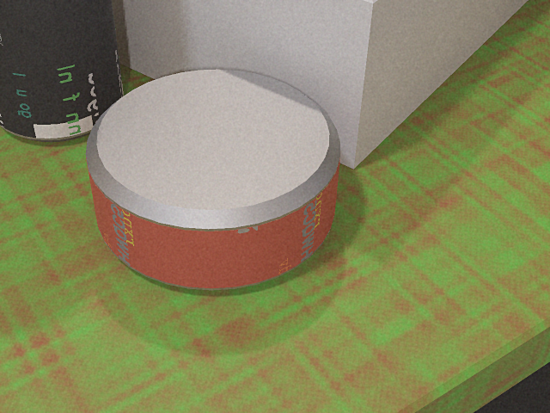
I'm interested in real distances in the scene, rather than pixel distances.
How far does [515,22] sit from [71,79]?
0.22 m

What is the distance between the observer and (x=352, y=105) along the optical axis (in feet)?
0.94

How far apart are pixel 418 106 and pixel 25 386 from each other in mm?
196

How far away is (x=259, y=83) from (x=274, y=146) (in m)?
0.04

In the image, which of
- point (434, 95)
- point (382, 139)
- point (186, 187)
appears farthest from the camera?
point (434, 95)

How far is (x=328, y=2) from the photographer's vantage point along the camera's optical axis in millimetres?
269

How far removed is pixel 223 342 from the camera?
24.3cm

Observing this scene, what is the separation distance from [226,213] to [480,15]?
0.605 ft

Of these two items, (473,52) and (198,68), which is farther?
(473,52)

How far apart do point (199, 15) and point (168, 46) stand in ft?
0.09

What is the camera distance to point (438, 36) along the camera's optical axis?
12.70 inches

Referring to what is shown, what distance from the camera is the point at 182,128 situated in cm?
26.5

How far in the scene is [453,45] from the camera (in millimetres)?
342

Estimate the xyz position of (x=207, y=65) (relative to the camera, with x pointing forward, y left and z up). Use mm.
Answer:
(323, 27, 57)

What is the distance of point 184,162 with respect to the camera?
0.25 m

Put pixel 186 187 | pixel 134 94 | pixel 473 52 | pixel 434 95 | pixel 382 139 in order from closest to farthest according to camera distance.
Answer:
pixel 186 187
pixel 134 94
pixel 382 139
pixel 434 95
pixel 473 52

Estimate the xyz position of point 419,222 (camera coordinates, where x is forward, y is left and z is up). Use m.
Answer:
(0.285, -0.052, -0.006)

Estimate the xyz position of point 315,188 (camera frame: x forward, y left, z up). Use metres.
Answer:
(0.248, -0.013, 0.006)

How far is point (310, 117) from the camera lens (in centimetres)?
27.1

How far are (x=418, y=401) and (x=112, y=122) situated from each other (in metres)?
0.13

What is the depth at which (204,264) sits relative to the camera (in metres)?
0.24

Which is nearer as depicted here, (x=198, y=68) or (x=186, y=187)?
(x=186, y=187)

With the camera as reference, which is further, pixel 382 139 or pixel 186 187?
pixel 382 139
